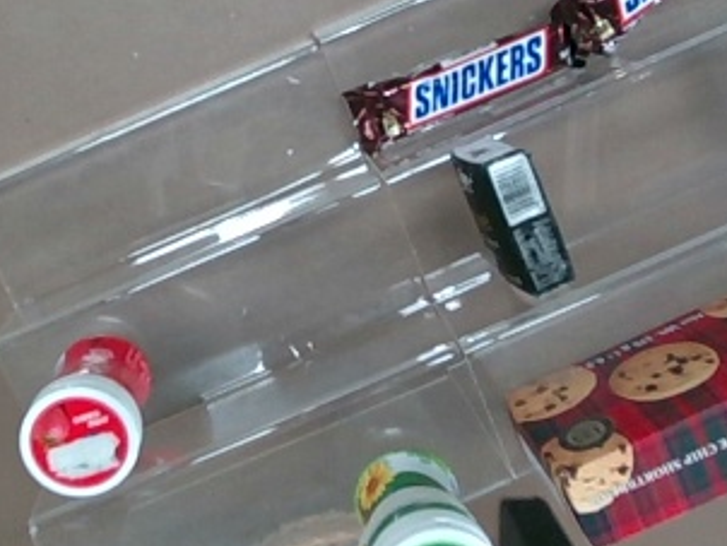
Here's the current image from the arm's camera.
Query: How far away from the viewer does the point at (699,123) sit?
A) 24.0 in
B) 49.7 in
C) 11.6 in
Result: A
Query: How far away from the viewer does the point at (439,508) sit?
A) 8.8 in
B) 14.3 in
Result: B
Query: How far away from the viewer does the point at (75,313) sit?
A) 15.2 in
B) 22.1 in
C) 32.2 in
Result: B
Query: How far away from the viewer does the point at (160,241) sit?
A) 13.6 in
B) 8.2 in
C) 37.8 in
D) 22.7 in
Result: D
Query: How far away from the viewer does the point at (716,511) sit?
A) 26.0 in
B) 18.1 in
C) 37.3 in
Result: A
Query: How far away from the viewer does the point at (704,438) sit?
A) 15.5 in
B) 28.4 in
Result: A
